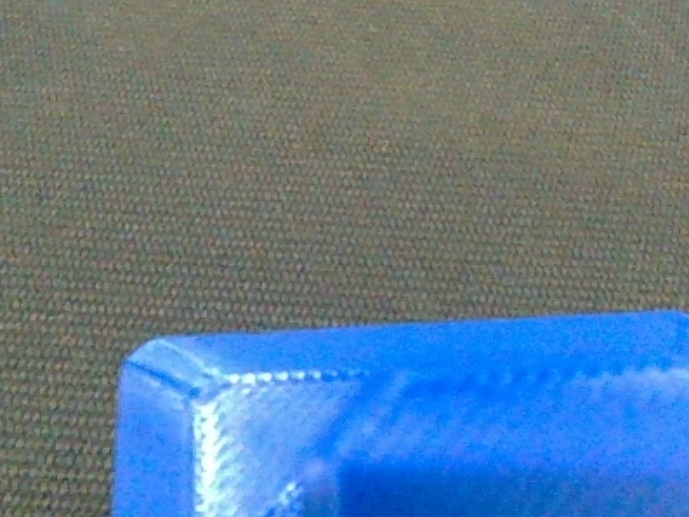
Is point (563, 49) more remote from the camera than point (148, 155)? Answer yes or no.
Yes.

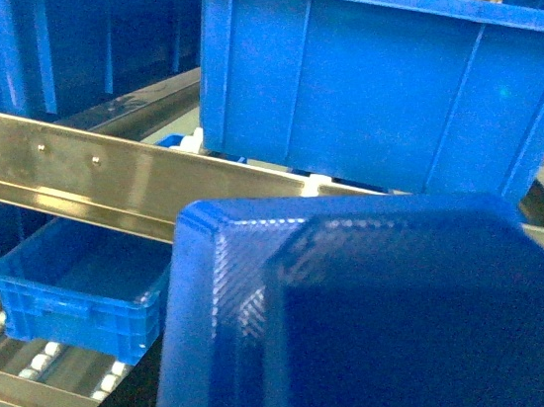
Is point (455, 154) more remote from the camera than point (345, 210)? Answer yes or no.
Yes.

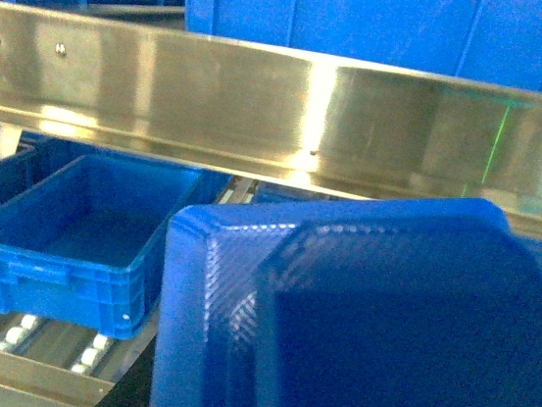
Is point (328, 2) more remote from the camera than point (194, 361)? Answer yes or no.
Yes.

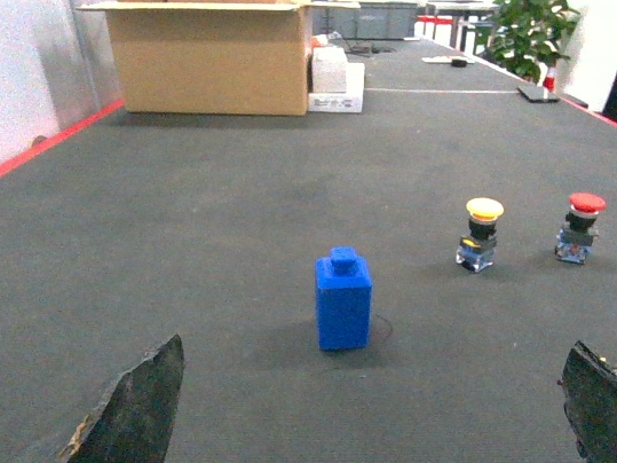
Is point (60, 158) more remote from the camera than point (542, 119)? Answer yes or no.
No.

